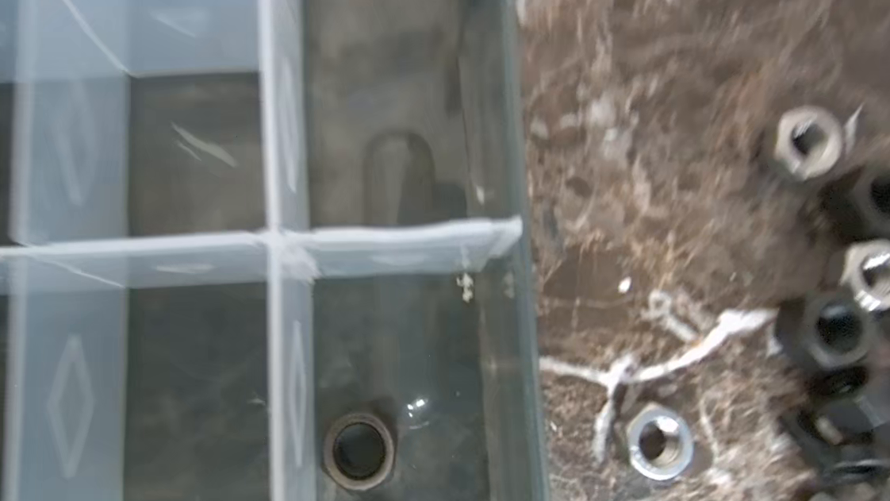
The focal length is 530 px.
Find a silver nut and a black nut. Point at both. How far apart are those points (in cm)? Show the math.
Silver nut: at (807, 137), depth ≈ 19.0 cm
Black nut: at (871, 200), depth ≈ 18.6 cm
Difference across the image ≈ 2.9 cm
Depth difference = 19.0 - 18.6 = 0.4 cm
Total distance = sqrt(difference across the image^2 + depth difference^2) = sqrt(2.9^2 + 0.4^2) = 2.9 cm
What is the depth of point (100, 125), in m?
0.171
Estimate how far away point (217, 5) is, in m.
0.160
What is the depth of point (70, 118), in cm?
15.3
